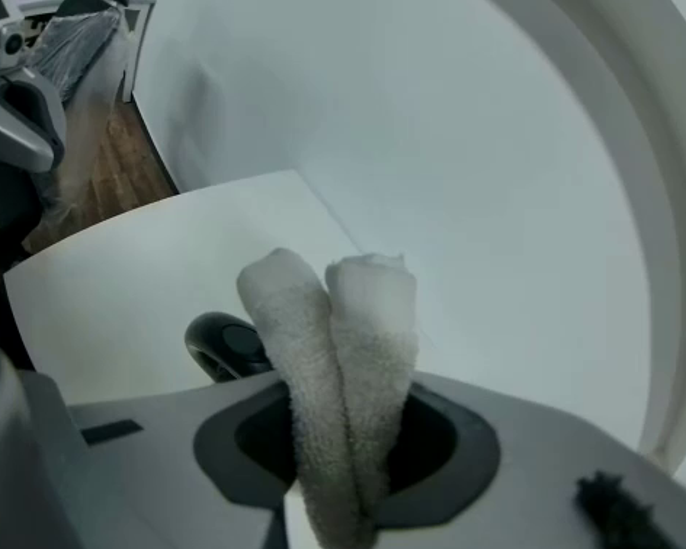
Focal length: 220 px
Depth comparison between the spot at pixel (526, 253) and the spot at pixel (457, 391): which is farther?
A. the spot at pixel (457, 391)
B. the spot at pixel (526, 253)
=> B. the spot at pixel (526, 253)
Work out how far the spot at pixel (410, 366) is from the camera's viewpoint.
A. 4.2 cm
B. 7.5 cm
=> B. 7.5 cm
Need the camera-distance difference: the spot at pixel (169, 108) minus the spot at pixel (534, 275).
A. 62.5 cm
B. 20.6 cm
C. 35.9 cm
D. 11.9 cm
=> C. 35.9 cm
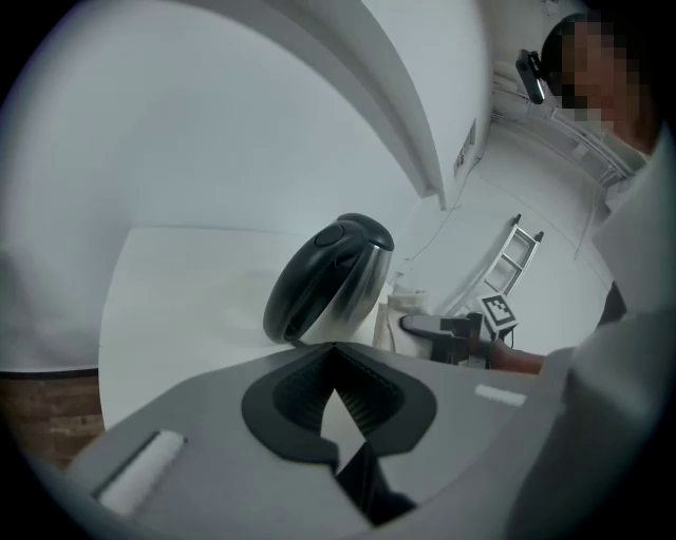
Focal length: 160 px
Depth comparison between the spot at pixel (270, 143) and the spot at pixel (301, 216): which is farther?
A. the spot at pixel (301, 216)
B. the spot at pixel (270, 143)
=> A. the spot at pixel (301, 216)
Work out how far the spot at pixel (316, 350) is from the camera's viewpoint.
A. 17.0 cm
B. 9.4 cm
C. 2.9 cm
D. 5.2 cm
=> B. 9.4 cm
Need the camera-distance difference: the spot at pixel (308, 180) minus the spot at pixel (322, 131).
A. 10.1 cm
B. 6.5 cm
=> A. 10.1 cm
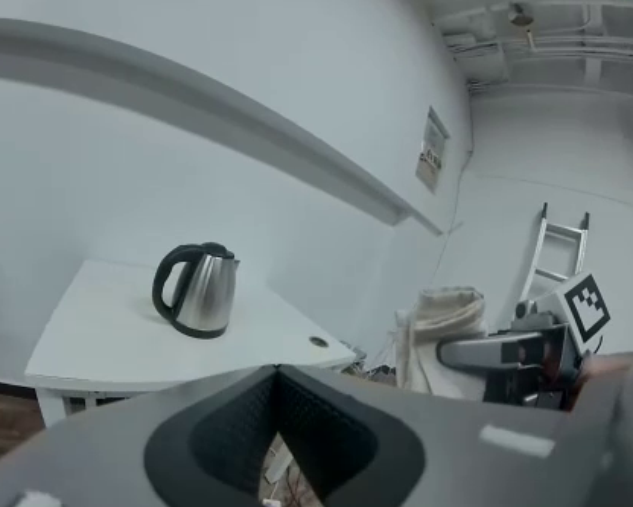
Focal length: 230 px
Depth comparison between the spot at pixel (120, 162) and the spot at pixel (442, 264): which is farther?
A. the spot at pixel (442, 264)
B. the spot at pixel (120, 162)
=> A. the spot at pixel (442, 264)
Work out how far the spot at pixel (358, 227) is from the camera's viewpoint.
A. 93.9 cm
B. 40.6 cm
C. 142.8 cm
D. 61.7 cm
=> C. 142.8 cm
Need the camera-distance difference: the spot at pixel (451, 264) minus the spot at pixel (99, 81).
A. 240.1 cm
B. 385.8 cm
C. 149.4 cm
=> C. 149.4 cm
